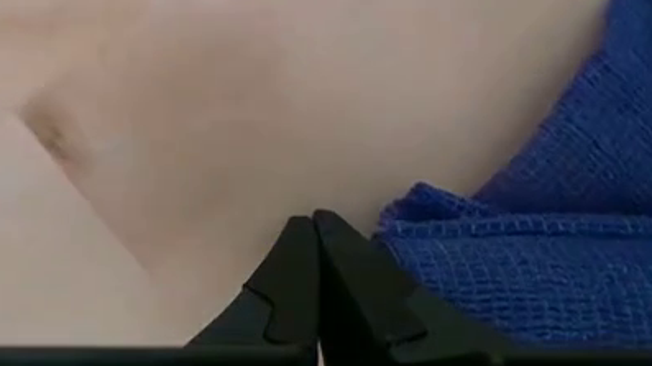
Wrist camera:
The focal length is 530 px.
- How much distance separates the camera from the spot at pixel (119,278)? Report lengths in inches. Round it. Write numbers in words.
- four inches
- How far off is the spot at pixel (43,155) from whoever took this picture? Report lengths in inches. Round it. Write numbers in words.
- four inches
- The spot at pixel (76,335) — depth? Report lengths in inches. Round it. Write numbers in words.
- four inches
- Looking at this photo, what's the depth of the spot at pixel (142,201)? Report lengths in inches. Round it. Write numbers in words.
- four inches
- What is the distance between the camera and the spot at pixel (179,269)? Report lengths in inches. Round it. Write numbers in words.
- four inches
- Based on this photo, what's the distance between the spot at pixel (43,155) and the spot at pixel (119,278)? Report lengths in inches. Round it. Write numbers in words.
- one inch
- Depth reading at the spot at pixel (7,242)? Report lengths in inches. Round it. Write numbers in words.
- four inches
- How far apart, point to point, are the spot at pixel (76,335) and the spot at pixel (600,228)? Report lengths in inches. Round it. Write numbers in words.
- four inches
